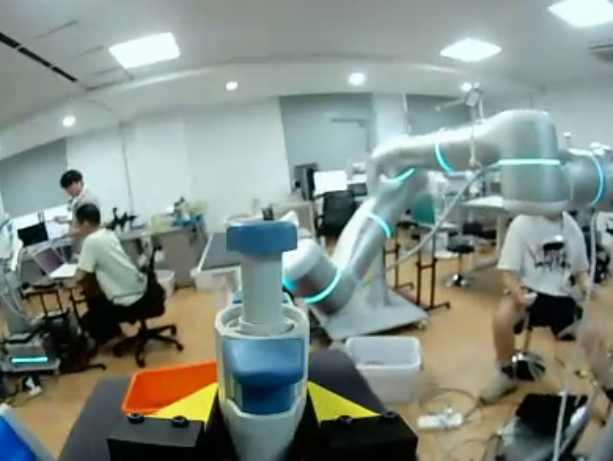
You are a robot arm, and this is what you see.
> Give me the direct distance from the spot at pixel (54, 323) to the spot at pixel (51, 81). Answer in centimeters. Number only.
241
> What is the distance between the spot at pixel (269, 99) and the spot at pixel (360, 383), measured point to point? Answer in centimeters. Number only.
523
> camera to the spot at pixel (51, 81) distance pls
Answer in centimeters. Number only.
240
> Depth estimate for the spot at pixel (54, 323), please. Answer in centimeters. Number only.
210
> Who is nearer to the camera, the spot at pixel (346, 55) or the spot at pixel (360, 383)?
spot at pixel (360, 383)
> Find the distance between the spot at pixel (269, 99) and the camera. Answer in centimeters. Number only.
524
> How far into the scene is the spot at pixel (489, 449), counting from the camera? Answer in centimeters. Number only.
92
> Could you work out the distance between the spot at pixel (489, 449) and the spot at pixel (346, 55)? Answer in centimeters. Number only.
417
